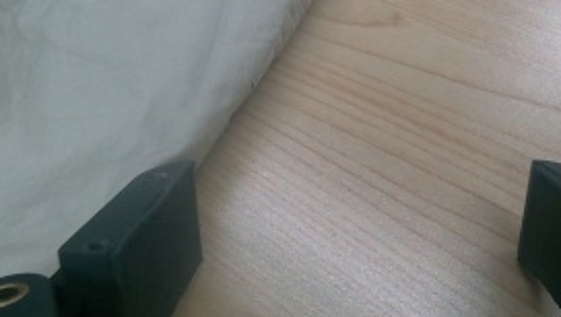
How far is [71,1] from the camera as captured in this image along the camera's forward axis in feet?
0.42

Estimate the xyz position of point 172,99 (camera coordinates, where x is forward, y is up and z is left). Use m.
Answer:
(0.111, 0.014, 0.026)

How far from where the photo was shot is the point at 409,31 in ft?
0.44

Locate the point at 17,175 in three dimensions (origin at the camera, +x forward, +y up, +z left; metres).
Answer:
(0.115, -0.004, 0.063)

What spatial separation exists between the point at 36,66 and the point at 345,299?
9.9 centimetres

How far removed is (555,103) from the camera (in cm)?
11.7

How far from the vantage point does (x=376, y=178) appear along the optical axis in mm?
111

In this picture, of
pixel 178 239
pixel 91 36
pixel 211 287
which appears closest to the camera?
pixel 178 239

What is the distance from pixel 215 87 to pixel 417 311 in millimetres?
70

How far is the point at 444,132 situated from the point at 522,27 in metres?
0.05

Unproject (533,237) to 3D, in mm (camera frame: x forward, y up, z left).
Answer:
(82, -15, -49)

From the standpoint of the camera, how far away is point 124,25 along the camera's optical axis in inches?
4.76

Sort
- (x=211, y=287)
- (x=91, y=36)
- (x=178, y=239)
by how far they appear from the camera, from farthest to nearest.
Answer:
(x=91, y=36) > (x=211, y=287) > (x=178, y=239)

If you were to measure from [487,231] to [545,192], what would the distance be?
0.03 meters

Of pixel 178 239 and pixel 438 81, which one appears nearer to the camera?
pixel 178 239

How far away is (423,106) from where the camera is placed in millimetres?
120

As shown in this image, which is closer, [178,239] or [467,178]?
[178,239]

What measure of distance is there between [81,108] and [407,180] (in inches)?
3.24

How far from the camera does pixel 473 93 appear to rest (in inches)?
4.77

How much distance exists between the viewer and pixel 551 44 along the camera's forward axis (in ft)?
0.42

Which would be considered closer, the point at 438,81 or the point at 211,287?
the point at 211,287

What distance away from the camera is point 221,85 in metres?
0.11
